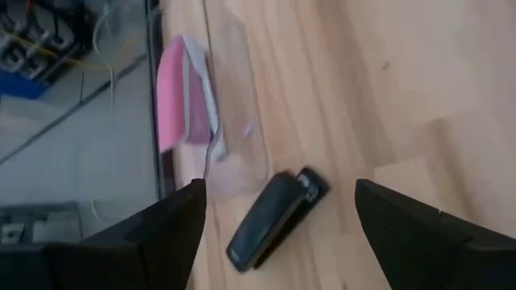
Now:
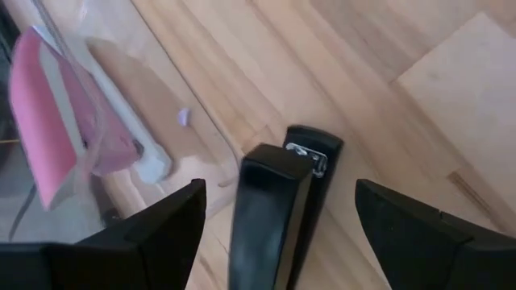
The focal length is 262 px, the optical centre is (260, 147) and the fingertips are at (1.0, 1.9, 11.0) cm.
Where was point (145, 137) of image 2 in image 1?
[218, 131]
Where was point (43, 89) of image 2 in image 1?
[179, 84]
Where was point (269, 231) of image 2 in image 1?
[263, 224]
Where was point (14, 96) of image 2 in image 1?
[162, 80]
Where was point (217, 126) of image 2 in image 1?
[264, 144]
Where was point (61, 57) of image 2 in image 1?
[192, 65]
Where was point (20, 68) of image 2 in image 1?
[170, 66]
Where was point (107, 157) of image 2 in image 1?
[194, 135]
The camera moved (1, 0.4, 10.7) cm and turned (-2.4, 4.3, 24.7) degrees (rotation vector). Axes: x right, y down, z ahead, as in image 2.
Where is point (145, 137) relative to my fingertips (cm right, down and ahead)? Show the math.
In image 1: (218, 131)
Lens distortion: small
With the camera's turn undone = (218, 131) rotated by (2.4, -4.3, -24.7) degrees = (193, 144)
Disparity in x = 193 − 145 = 48 px
Pixels from centre = 193 − 260 = -67 px
Depth = (focal length × move right − pixels from centre × move ahead) / disparity = (262 × 1 − (-67) × 10.7) / 48 = (262 − (-716.9)) / 48 = 978.9 / 48 = 20.4 cm
Right of the camera = (x − centre x) × depth / focal length = (145 − 260) × 20.4 / 262 = -9.0 cm
Down from the camera = (y − centre y) × depth / focal length = (137 − 147) × 20.4 / 262 = -0.8 cm
From the fingertips = (right, down, depth) − fingertips = (-9.0, -0.8, 20.4) − (1.0, 1.9, 11.0) = (-10.0, -2.7, 9.4) cm
Would the fingertips close on that exact spot? no
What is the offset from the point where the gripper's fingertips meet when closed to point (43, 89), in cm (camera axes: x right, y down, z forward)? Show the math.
In image 1: (179, 84)
Lens distortion: small
With the camera's turn undone = (179, 84) rotated by (2.4, -4.3, -24.7) degrees = (134, 116)
Disparity in x = 134 − 43 = 91 px
Pixels from centre = 134 − 260 = -126 px
Depth = (focal length × move right − pixels from centre × move ahead) / disparity = (262 × 1 − (-126) × 10.7) / 91 = (262 − (-1348.2)) / 91 = 1610.2 / 91 = 17.7 cm
Right of the camera ≈ -14.8 cm
Down from the camera ≈ -4.0 cm
From the fingertips = (right, down, depth) − fingertips = (-14.8, -4.0, 17.7) − (1.0, 1.9, 11.0) = (-15.8, -5.9, 6.7) cm
Would the fingertips close on that exact spot? no
